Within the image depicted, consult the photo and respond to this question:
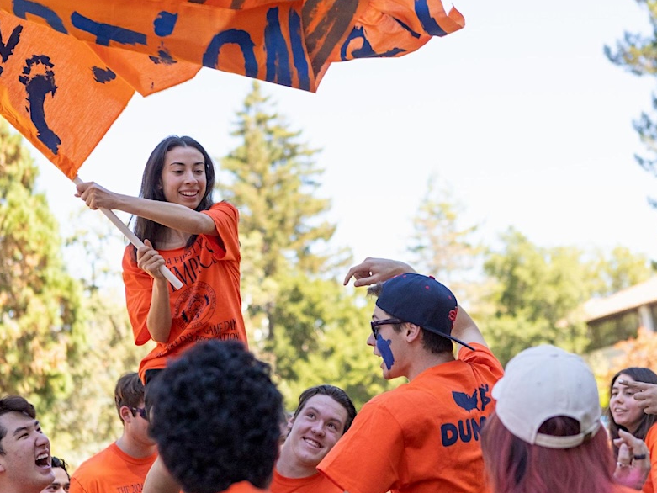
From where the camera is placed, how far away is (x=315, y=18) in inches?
195

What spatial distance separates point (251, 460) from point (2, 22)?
339cm

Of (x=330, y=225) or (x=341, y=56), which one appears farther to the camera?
(x=330, y=225)

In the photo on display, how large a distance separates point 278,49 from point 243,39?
0.59ft

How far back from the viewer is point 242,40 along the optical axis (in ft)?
15.9

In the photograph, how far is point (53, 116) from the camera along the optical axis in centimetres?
507

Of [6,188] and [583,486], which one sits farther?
[6,188]

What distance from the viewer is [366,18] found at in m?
5.10

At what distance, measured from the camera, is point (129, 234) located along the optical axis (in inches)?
187

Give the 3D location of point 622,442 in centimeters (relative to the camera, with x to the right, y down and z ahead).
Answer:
(195, 130, 654)

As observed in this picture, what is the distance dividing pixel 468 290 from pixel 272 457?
60.0 metres

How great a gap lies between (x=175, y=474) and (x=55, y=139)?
9.11ft

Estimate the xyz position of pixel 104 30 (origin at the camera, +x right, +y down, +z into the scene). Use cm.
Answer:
(-107, -103, 472)

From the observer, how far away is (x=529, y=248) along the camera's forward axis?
63682mm

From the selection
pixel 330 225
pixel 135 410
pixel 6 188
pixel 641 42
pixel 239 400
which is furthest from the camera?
pixel 330 225

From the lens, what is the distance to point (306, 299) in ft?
171

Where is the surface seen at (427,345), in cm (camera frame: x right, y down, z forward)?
(45, 45, 452)

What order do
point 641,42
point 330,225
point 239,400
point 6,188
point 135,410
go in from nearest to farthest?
point 239,400, point 135,410, point 6,188, point 641,42, point 330,225

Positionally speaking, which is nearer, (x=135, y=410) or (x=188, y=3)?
(x=188, y=3)

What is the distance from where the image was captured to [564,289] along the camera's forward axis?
204ft

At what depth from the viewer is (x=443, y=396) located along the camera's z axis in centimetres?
427

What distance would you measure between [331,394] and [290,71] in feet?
7.03

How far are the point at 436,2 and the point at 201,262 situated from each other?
70.5 inches
